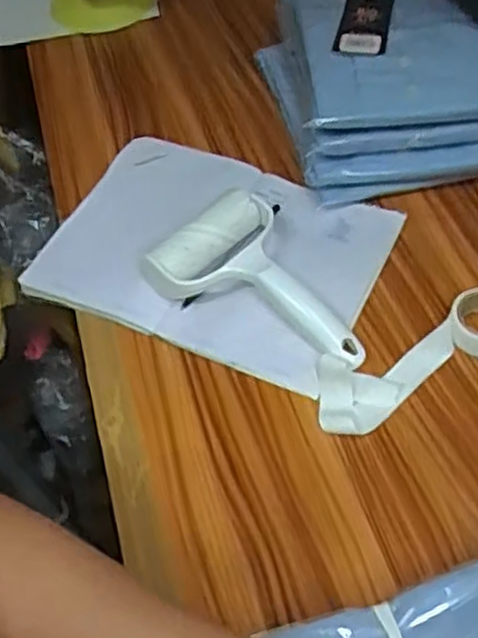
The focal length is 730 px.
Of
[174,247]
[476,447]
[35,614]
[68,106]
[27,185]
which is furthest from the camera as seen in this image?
[68,106]

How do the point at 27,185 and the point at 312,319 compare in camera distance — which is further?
the point at 27,185

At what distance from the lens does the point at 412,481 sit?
50.7 cm

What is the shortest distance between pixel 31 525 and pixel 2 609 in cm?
3.8

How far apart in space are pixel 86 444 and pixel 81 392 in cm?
7.4

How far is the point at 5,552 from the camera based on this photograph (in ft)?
1.08

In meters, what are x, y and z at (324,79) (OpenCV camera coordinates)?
(0.072, -0.203, 0.611)

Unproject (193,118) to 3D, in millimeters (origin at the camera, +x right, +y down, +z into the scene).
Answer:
(-66, -291, 1055)

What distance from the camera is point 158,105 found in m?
1.02

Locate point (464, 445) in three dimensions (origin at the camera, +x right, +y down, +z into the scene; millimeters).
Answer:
(161, 89, 522)

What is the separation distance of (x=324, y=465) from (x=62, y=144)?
0.70m

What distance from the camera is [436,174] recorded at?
0.65 m

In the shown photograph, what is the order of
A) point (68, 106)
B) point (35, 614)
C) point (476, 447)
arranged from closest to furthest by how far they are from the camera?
1. point (35, 614)
2. point (476, 447)
3. point (68, 106)

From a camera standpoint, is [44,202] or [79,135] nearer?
[44,202]

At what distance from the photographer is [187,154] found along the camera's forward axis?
0.71 meters

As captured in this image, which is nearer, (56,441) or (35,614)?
(35,614)

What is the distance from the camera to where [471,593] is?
41.6 centimetres

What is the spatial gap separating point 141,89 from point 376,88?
485 millimetres

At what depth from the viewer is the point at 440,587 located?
1.388 feet

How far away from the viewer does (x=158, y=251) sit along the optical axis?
603 mm

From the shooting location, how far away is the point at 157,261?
0.60 meters

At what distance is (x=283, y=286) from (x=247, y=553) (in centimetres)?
19.3
